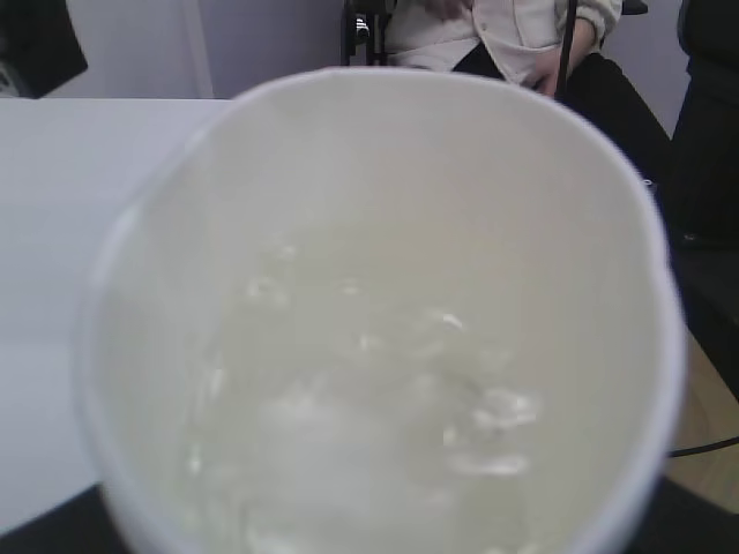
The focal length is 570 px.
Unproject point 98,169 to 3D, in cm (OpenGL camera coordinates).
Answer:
(-24.5, 8.1, -51.9)

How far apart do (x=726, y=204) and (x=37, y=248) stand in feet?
1.598

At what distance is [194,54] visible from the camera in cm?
127.5

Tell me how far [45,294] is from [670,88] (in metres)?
1.547

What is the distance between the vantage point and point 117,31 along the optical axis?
1.041m

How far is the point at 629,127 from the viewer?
1.230 meters

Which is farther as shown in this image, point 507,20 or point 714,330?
point 507,20

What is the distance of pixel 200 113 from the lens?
62.3 cm

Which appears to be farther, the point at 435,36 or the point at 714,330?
the point at 435,36

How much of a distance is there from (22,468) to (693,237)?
0.428 meters

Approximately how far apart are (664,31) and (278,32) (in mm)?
947

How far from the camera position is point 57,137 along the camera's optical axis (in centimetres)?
57.2

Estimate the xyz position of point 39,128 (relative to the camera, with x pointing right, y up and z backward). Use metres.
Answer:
(-0.339, 0.134, -0.590)

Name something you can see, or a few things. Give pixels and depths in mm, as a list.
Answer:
- seated person (497, 35): 1115 mm

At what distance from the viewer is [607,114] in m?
1.248

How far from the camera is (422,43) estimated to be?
1.171 m

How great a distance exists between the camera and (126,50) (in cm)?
107.6

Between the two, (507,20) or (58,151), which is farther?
(507,20)
